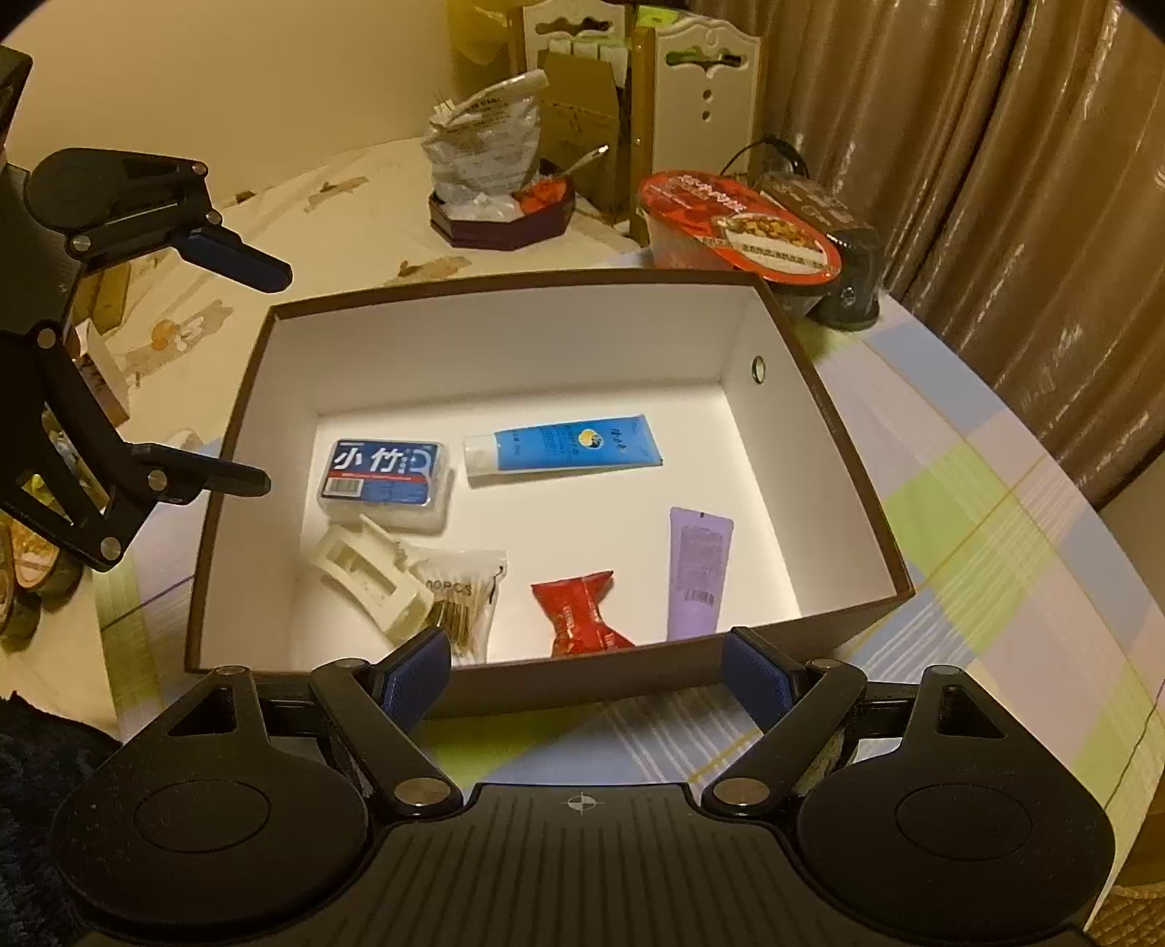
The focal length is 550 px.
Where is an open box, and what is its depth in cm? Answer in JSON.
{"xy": [838, 467], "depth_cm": 27.5}
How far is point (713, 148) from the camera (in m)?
0.988
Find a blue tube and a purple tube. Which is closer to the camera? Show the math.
Blue tube: at (576, 449), depth ≈ 37.2 cm
Purple tube: at (700, 576), depth ≈ 32.2 cm
Depths: 32.2 < 37.2
Answer: purple tube
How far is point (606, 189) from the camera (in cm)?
104.0
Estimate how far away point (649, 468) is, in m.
0.387
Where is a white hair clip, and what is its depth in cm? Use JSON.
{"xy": [372, 576], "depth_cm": 29.4}
